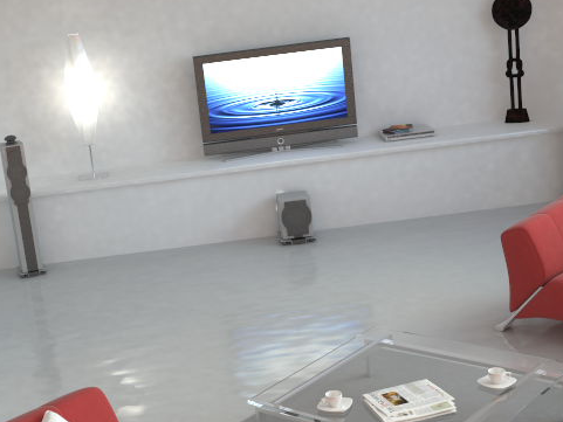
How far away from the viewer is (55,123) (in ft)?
29.9

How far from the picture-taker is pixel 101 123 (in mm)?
9155

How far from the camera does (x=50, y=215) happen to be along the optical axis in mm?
8704

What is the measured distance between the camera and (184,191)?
878 centimetres

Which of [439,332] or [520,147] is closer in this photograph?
[439,332]

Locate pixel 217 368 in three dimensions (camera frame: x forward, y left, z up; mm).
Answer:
(6240, 388, -951)

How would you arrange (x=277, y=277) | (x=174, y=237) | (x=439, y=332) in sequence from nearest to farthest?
(x=439, y=332) < (x=277, y=277) < (x=174, y=237)

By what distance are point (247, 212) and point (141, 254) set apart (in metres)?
0.98

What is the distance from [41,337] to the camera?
704 cm

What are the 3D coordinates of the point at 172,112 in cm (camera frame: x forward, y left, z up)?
(921, 97, 88)

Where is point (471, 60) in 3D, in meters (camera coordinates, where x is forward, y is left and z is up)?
(9.40, -1.67, 1.34)

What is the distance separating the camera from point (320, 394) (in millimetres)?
5075

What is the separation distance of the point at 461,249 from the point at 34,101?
3.89 metres

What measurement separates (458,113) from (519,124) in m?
0.55

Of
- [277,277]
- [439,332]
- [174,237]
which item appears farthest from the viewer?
[174,237]

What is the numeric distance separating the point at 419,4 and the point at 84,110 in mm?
3067

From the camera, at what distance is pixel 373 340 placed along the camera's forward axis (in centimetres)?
568

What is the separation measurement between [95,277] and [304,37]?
2.82 m

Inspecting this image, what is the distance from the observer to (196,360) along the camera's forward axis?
6.40m

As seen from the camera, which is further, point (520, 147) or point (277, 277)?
point (520, 147)

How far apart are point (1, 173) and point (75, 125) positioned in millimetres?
802

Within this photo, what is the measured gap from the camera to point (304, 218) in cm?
859
